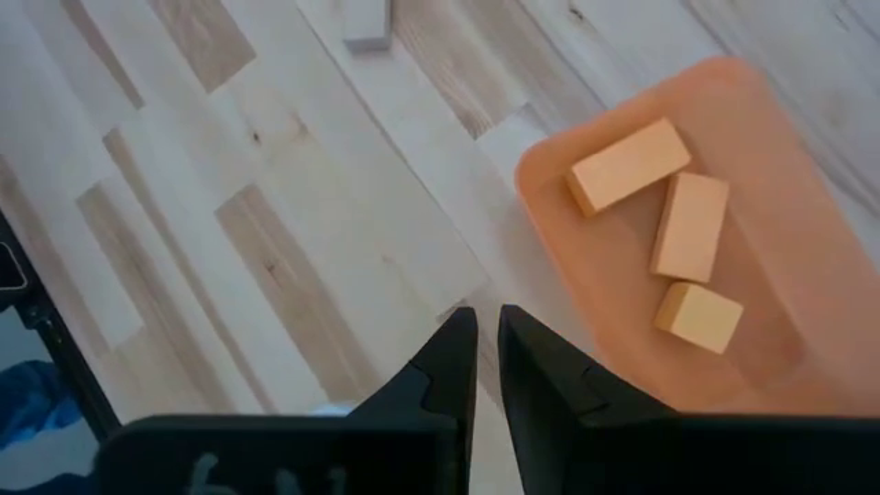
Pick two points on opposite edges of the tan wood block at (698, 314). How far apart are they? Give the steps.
Actual size ~ 3.0 cm
Opposite edges: (688, 339), (709, 290)
Size in pixels = sqrt((709 - 688)**2 + (339 - 290)**2) = 53 px
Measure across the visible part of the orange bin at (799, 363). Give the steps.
Actual size ~ 16.3 cm
Opposite edges: (594, 334), (841, 213)
Size in pixels = sqrt((841 - 594)**2 + (334 - 213)**2) = 275 px
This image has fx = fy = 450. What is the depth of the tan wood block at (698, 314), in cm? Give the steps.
Distance = focal length * actual size / size in pixels = 450 * 3.0 / 53 = 25.5 cm
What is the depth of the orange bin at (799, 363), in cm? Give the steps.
Distance = focal length * actual size / size in pixels = 450 * 16.3 / 275 = 26.7 cm
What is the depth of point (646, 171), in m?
0.253
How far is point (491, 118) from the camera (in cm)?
29.5
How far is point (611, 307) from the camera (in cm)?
27.7
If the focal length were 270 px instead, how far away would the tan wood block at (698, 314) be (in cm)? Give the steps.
Distance = focal length * actual size / size in pixels = 270 * 3.0 / 53 = 15.3 cm
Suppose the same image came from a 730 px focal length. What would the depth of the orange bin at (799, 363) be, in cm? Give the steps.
Distance = focal length * actual size / size in pixels = 730 * 16.3 / 275 = 43.3 cm
